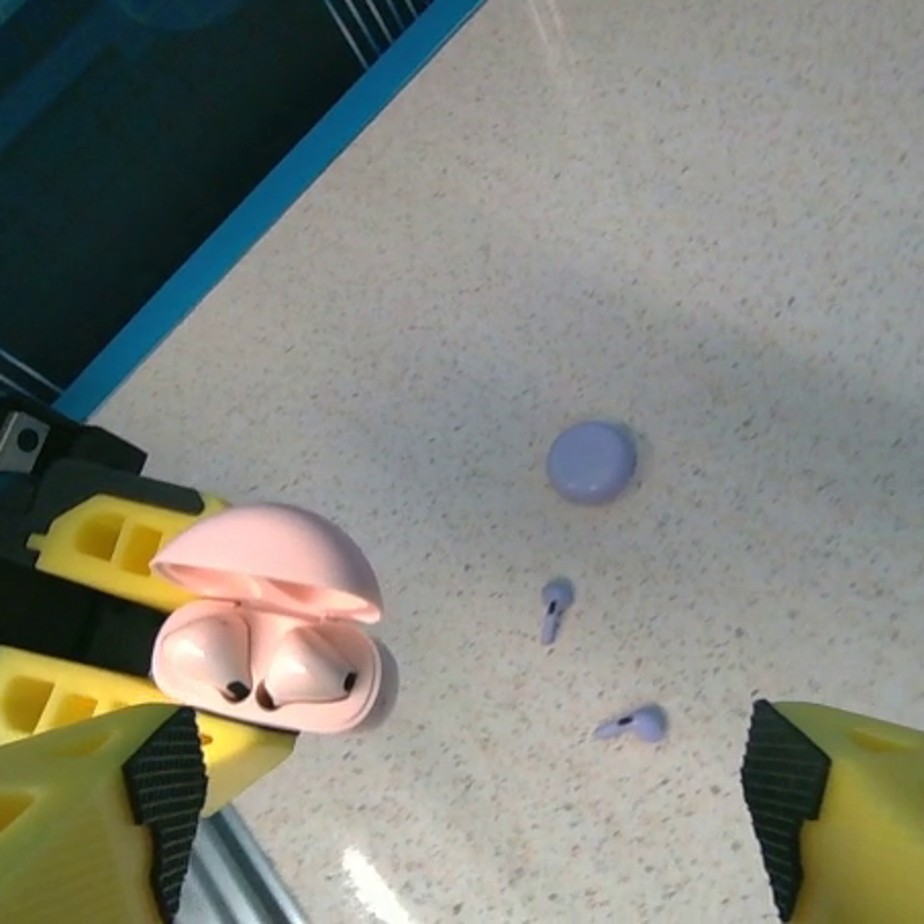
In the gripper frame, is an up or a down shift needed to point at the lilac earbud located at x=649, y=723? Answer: Go down.
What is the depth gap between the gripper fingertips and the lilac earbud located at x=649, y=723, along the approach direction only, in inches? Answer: About 8.5 in.
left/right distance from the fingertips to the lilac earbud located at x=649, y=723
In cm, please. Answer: Around 8.8 cm right.
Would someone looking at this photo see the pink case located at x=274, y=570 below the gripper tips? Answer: No.
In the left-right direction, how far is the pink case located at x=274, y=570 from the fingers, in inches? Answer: Approximately 1.4 in left.
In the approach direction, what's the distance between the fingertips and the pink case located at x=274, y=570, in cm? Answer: Approx. 5.3 cm.
